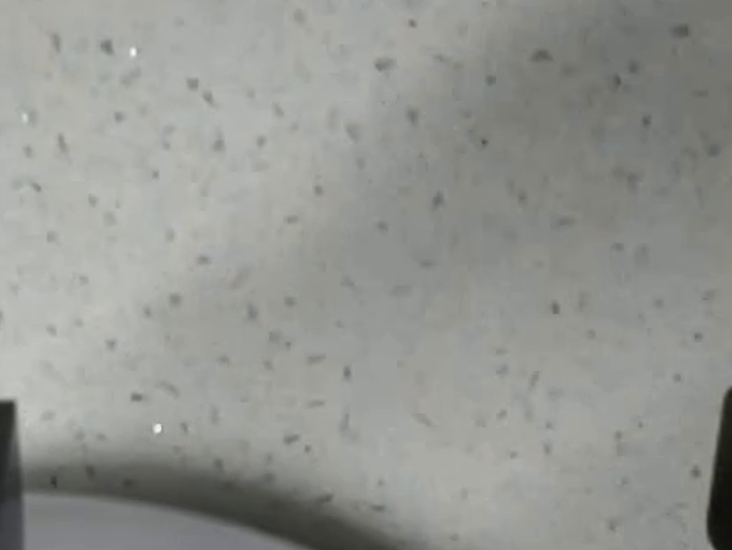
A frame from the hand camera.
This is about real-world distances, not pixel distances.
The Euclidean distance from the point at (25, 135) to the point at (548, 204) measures 9.8 cm.
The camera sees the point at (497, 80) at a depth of 24.2 cm.
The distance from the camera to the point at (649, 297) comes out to 26.3 cm.
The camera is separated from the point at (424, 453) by 26.8 cm.
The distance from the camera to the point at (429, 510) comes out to 27.3 cm.
